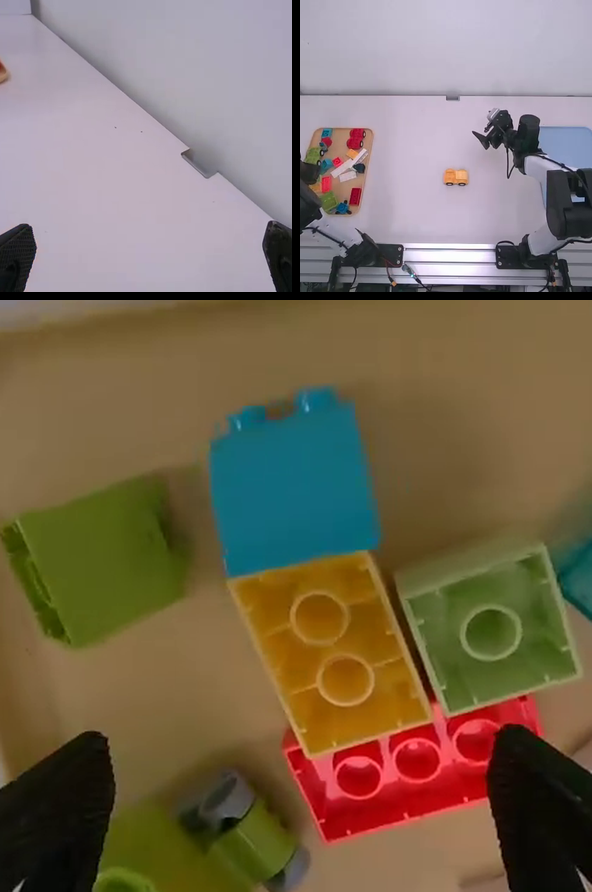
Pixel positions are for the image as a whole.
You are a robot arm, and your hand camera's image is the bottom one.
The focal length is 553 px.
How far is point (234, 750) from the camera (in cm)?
16.6
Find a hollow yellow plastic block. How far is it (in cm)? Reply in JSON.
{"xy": [314, 616], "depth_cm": 13.1}
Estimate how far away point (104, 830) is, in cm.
9.1
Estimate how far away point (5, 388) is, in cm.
14.7
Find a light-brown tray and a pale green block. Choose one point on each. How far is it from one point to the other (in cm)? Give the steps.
Light-brown tray: at (120, 342), depth: about 14.1 cm
Pale green block: at (453, 608), depth: about 12.9 cm
Difference in the image plane: about 10.6 cm
Depth difference = 14.1 - 12.9 = 1.2 cm
Total distance = sqrt(difference in the image plane^2 + depth difference^2) = sqrt(10.6^2 + 1.2^2) = 10.7 cm
